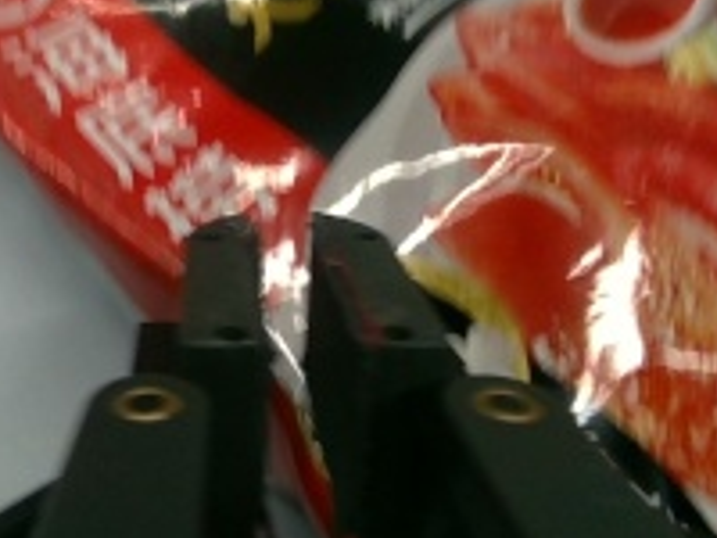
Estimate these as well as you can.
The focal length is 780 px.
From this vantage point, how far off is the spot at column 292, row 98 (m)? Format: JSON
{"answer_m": 0.138}
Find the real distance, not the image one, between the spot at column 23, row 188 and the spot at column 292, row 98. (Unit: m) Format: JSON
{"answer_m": 0.058}
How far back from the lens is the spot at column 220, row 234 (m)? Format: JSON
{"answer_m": 0.098}
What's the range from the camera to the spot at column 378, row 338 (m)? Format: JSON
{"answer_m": 0.080}
